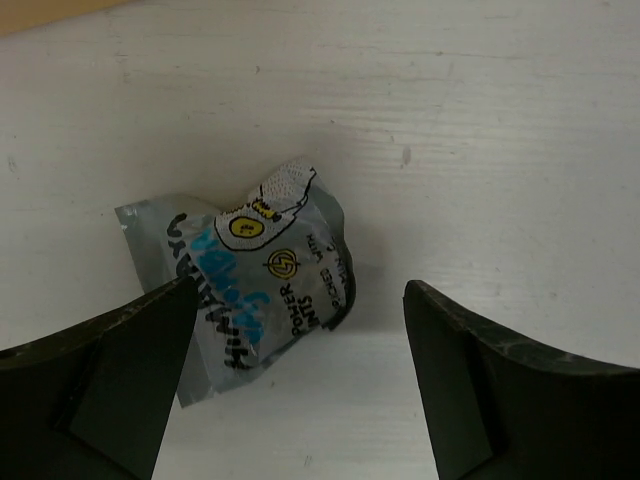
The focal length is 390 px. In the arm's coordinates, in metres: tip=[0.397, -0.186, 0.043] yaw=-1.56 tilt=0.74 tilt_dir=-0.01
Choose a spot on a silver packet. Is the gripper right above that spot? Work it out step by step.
Silver packet: pixel (255, 285)
Spot straight below the gripper: (298, 284)
Error right in the image ≈ -0.018 m
Error up in the image ≈ -0.001 m
Image right, in the arm's axes = (cos(yaw), sin(yaw)) = (cos(-1.56), sin(-1.56)) = (0.011, -1.000)
Image up, in the arm's axes = (-sin(yaw), cos(yaw)) = (1.000, 0.011)
Move = error right × image right + error up × image up = -0.018 × (0.011, -1.000) + (-0.001) × (1.000, 0.011) = (-0.001, 0.018) m
Target = tip + move = (0.397, -0.186) + (-0.001, 0.018) = (0.396, -0.168) m
Length of the move = √((-0.001)² + 0.018²) = 0.018 m
Lined up (within 0.02 m)? 0.018 < 0.02, so yes
